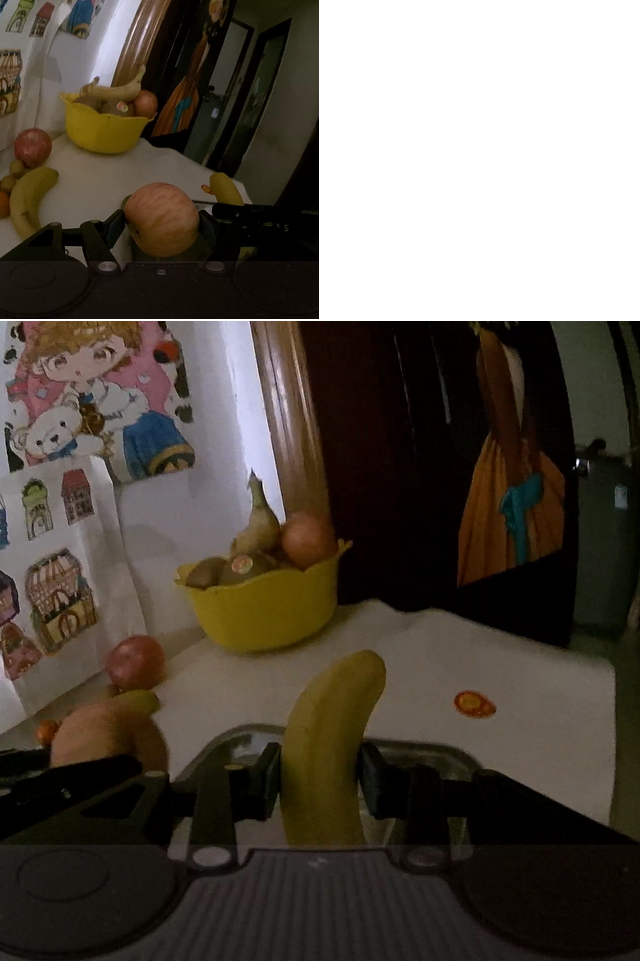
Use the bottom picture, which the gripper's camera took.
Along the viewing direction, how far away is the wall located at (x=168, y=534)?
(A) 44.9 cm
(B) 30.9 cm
(A)
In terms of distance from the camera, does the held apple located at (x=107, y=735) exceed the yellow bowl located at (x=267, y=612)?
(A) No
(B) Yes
(A)
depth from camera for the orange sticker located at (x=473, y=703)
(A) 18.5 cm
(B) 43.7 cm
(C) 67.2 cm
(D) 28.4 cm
(D)
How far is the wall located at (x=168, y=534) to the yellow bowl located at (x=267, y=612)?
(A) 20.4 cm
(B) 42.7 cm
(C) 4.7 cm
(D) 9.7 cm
(A)
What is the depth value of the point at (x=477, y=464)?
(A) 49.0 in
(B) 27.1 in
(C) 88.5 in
(B)
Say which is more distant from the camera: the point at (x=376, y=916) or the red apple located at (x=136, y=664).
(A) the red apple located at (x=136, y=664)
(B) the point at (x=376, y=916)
(A)
